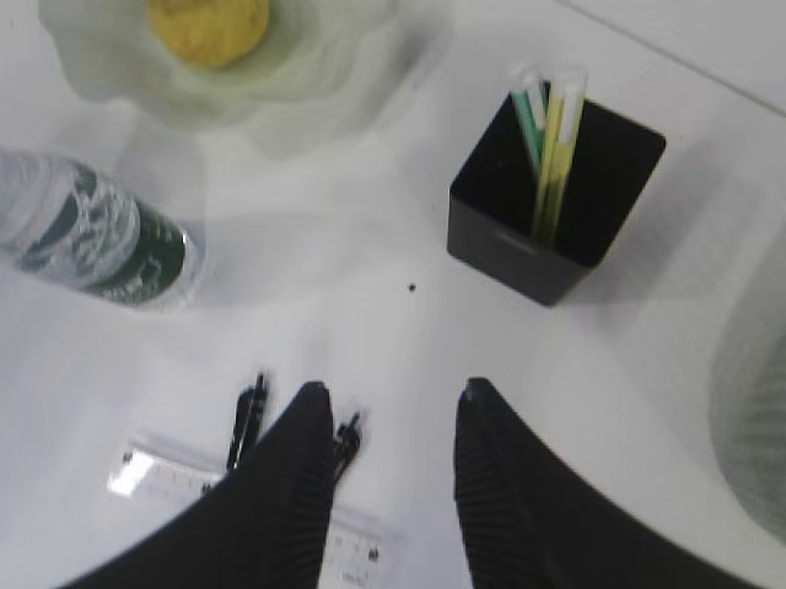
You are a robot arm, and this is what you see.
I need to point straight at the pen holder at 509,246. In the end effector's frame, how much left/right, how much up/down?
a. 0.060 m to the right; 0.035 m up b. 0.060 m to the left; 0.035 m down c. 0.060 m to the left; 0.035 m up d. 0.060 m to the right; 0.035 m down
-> d. 0.060 m to the right; 0.035 m down
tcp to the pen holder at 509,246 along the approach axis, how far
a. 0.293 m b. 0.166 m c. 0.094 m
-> b. 0.166 m
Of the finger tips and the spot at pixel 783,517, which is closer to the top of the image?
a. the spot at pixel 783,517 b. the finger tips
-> b. the finger tips
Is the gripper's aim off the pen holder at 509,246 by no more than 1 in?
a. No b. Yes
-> a. No
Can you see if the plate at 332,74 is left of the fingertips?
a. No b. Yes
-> b. Yes
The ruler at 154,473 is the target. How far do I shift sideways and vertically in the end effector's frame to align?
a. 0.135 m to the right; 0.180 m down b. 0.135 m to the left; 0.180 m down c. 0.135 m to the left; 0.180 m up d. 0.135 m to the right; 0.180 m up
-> b. 0.135 m to the left; 0.180 m down
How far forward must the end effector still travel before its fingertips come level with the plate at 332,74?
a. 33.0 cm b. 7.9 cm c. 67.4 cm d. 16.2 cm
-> a. 33.0 cm
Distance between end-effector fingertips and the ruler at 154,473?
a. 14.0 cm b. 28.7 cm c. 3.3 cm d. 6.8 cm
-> b. 28.7 cm
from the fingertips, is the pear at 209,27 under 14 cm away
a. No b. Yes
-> a. No
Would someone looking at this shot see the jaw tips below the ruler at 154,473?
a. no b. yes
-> a. no
